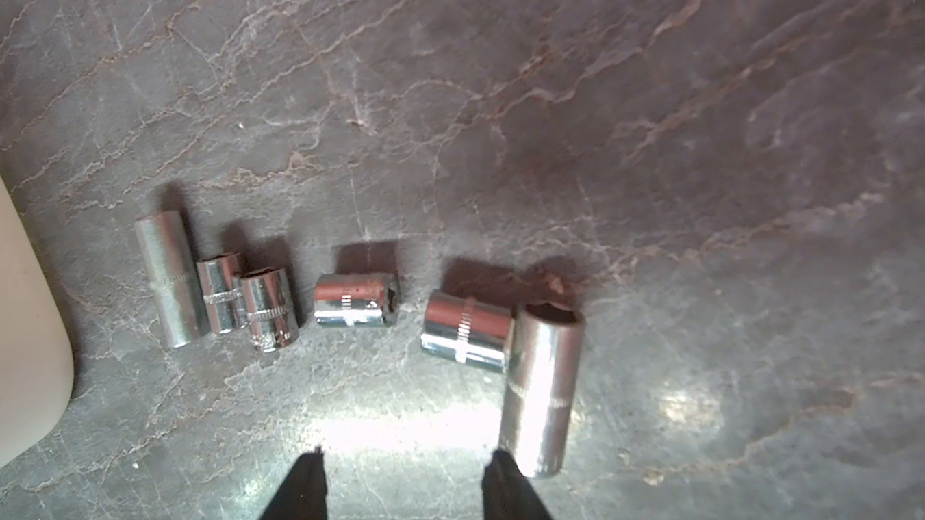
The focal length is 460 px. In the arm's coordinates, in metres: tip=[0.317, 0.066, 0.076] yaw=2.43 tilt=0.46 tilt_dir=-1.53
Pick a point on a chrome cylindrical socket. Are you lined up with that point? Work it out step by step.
Chrome cylindrical socket: pixel (540, 371)
Spot straight below the gripper: (463, 353)
Offset right in the picture ≈ 0.026 m
Offset up in the picture ≈ 0.005 m, after correcting for the viewing angle (in raw pixels, the point is below the landing spot)
Picture right, in the arm's axes = (cos(yaw), sin(yaw)) = (cos(2.43), sin(2.43)) = (-0.757, 0.653)
Picture up, in the arm's axes = (-sin(yaw), cos(yaw)) = (-0.653, -0.757)
Move = offset right · picture right + offset up · picture up = 0.026 · (-0.757, 0.653) + 0.005 · (-0.653, -0.757) = (-0.023, 0.013) m
Target = tip + move = (0.317, 0.066) + (-0.023, 0.013) = (0.294, 0.079) m
Length of the move = √((-0.023)² + 0.013²) = 0.026 m
Lined up (within 0.02 m)? 0.026 ≥ 0.02, so no
